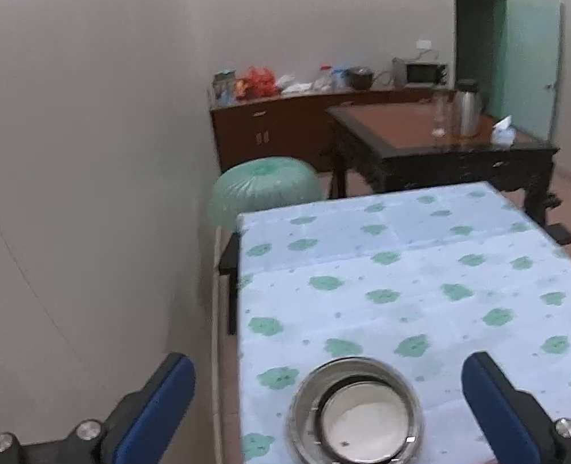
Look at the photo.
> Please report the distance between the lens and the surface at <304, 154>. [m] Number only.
3.13
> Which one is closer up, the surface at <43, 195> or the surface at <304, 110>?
surface at <43, 195>
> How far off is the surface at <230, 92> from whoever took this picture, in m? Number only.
2.90
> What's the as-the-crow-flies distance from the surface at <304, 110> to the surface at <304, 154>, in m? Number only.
0.42
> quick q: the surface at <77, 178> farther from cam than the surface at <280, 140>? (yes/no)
No
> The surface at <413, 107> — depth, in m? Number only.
1.90
